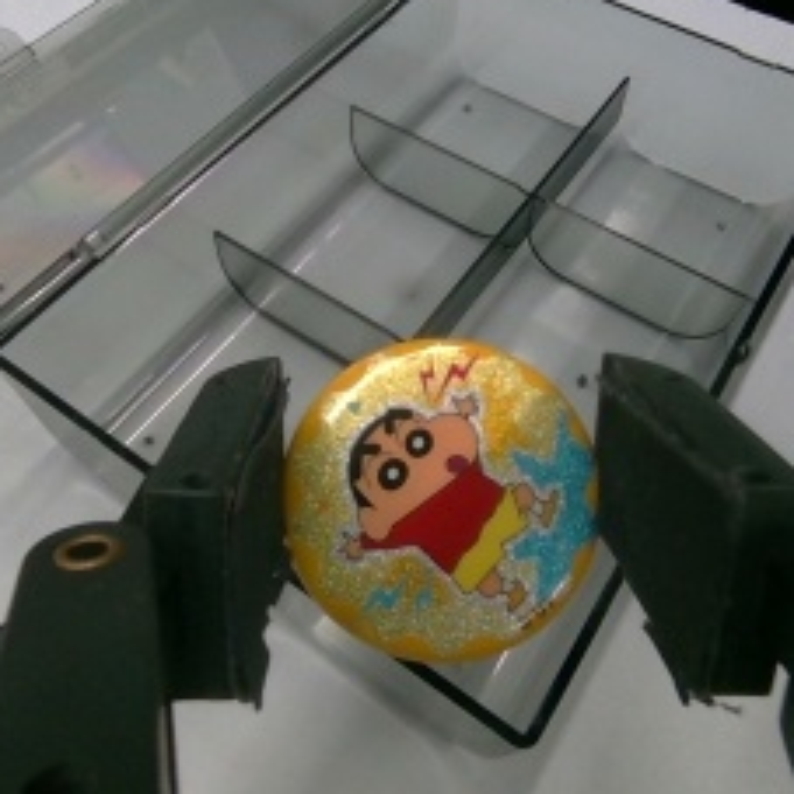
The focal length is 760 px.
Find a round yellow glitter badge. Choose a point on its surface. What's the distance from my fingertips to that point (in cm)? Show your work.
Where the fingertips would meet: at (429, 425), depth ≈ 11.4 cm
Round yellow glitter badge: at (438, 452), depth ≈ 8.8 cm
Forward = object depth - fingertip depth = 8.8 - 11.4 = -2.6 cm
Right of the fingertips ≈ -0.1 cm
Down from the fingertips ≈ 0.2 cm
Total distance = √(forward² + right² + down²) = √((-2.6)² + (-0.1)² + 0.2²) = 2.6 cm
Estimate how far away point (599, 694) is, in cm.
15.8
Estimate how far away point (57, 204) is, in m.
0.226
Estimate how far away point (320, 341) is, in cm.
19.5
